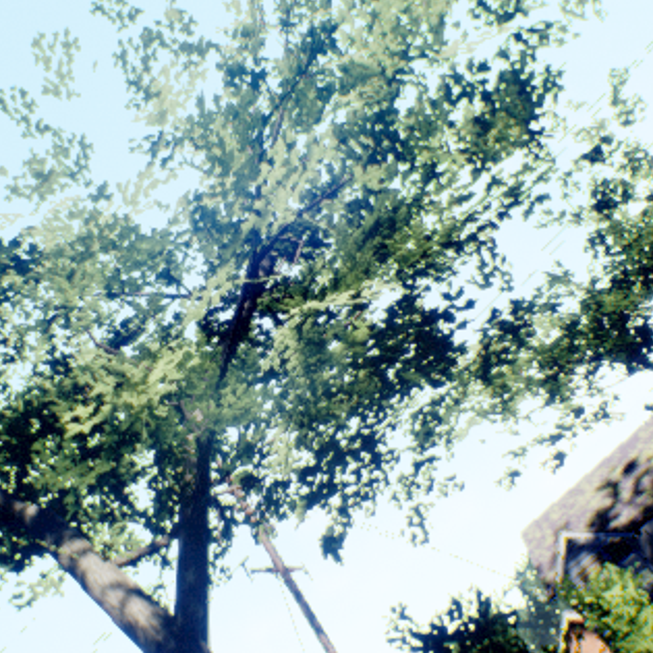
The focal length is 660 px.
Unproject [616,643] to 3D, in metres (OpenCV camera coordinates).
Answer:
(7.88, 8.76, 19.51)

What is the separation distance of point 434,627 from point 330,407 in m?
8.79

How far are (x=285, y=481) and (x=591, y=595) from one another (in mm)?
14798

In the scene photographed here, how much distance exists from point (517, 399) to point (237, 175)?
32.7 meters

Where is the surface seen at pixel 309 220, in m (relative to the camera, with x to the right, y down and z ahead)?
(-0.23, -1.18, 7.37)

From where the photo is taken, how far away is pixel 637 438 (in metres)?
42.0

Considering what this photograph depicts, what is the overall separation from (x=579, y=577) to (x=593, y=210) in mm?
20630

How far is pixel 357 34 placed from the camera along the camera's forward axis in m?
5.54

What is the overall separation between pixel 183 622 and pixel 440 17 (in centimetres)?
715

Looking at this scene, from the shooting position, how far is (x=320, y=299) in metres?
7.39

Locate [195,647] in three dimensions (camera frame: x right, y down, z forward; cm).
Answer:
(-114, 273, 559)

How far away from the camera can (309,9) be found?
9247mm

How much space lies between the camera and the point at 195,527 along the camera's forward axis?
6182 mm

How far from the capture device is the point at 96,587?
6392 mm

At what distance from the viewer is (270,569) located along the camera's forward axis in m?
14.9

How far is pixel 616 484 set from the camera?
40374 millimetres

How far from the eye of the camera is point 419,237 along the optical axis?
6468mm

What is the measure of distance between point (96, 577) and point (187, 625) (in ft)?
4.20
